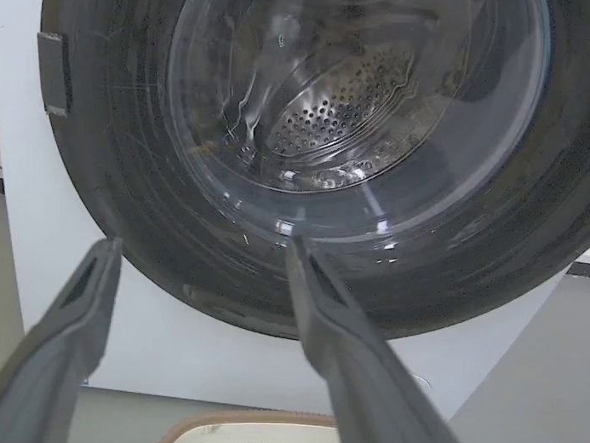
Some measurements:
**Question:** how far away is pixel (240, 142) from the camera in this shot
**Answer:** 43 cm

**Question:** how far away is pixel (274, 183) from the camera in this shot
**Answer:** 46 cm

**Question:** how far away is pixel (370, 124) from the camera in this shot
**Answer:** 46 cm

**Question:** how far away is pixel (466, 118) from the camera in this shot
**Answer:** 44 cm

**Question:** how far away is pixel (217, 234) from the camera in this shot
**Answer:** 42 cm

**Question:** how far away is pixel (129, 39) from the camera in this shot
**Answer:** 31 cm

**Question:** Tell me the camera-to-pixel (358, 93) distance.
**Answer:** 44 cm

